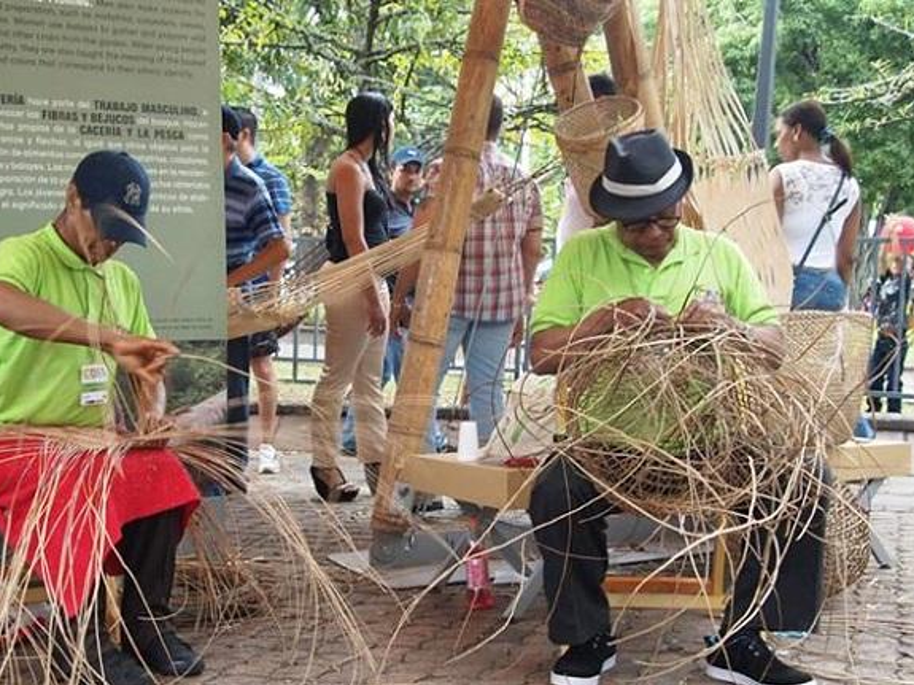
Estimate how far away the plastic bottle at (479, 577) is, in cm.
393.3
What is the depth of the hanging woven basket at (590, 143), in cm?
413.7
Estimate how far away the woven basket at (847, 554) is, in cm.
391.6
